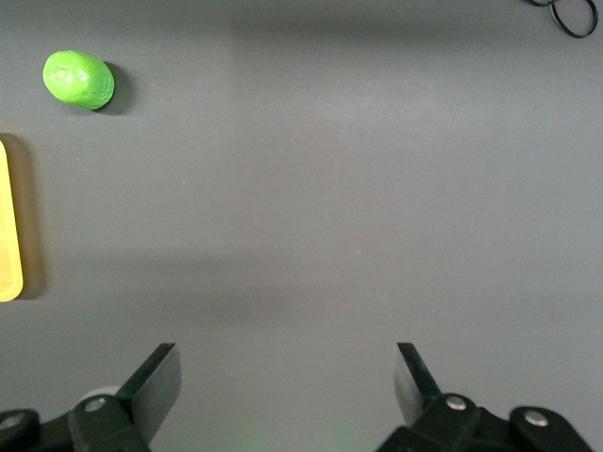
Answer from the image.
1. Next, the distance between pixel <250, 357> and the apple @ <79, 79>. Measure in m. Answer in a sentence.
The actual distance between pixel <250, 357> and the apple @ <79, 79> is close to 0.484 m.
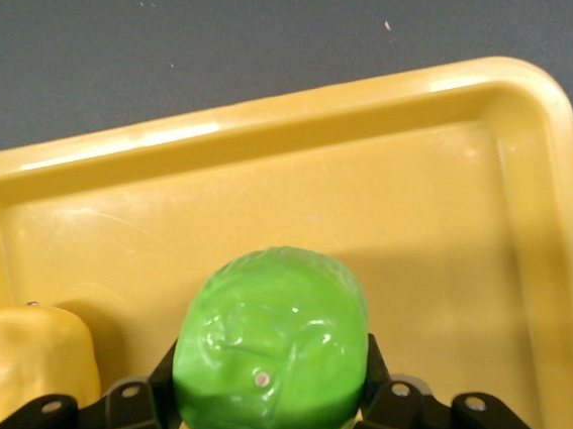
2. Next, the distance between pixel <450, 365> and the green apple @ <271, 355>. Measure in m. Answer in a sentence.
The actual distance between pixel <450, 365> and the green apple @ <271, 355> is close to 0.137 m.
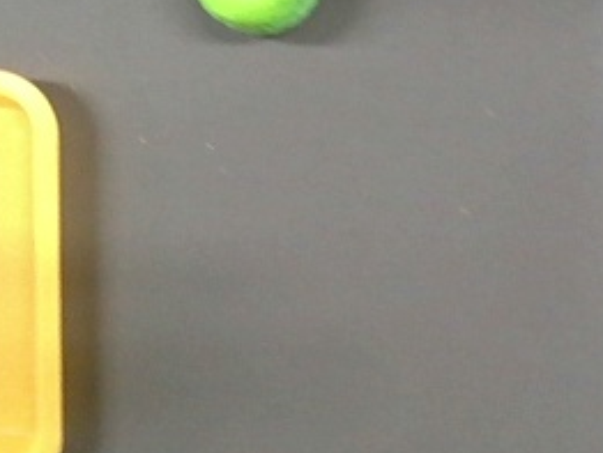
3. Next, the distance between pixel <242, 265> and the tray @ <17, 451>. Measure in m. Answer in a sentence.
The actual distance between pixel <242, 265> and the tray @ <17, 451> is close to 0.188 m.
